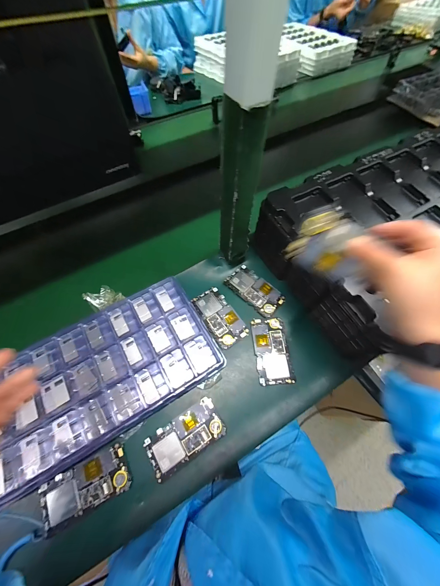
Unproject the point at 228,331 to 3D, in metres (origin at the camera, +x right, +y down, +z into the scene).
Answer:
(0.018, 0.077, 0.440)

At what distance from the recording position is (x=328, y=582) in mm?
163

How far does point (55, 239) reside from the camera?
0.616m

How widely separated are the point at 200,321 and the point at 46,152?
496 mm

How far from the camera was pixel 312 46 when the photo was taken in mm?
975

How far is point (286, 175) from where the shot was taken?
0.944 metres

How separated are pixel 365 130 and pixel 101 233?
1067 mm

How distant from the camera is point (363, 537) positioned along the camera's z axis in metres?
0.182

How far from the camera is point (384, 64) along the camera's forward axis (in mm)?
1074

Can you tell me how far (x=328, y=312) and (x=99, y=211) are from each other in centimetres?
66.8

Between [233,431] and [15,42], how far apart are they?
0.735 m

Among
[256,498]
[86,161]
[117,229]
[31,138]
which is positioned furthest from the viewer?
[117,229]

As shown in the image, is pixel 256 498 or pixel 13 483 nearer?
pixel 256 498

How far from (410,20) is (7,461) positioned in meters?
2.376

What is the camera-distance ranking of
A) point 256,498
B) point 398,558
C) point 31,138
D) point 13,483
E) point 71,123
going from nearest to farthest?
point 398,558 < point 256,498 < point 13,483 < point 31,138 < point 71,123

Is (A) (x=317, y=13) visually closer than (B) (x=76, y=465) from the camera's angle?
No

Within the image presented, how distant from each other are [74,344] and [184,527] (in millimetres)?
318

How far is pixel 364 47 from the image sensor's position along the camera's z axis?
104.5 centimetres

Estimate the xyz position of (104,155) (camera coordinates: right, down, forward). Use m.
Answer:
(-0.313, -0.372, 0.595)

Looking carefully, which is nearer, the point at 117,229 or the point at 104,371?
the point at 104,371

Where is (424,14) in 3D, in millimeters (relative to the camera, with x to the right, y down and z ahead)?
(1088, -1486, 1171)

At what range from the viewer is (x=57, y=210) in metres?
0.576

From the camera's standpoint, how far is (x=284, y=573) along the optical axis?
0.551 ft
